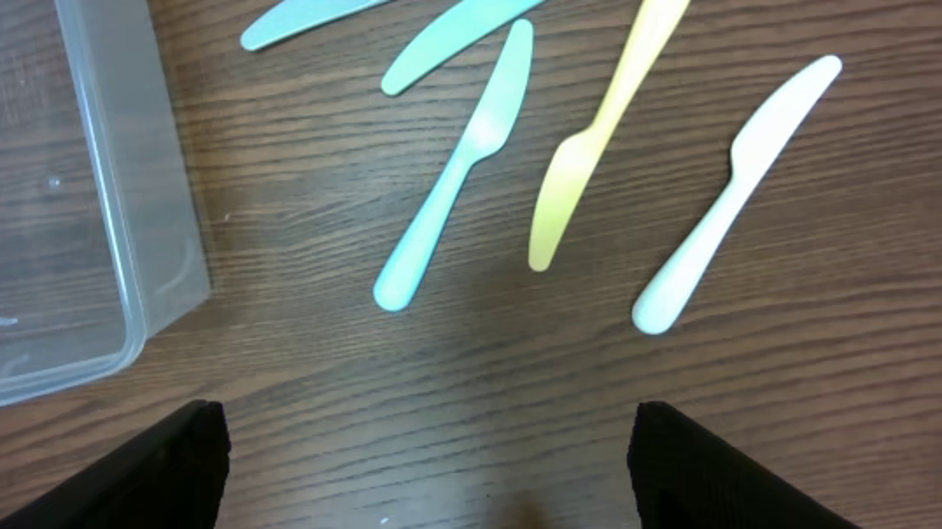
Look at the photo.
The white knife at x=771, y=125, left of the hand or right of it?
Right

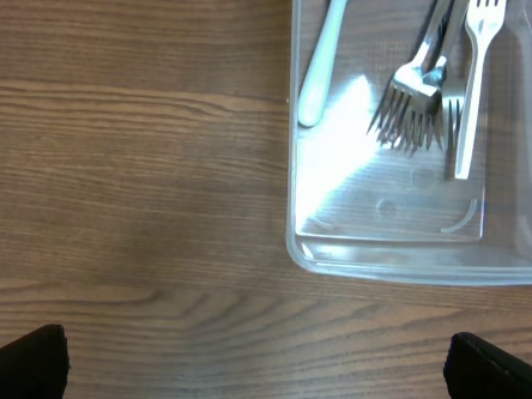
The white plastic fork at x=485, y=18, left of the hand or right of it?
Right

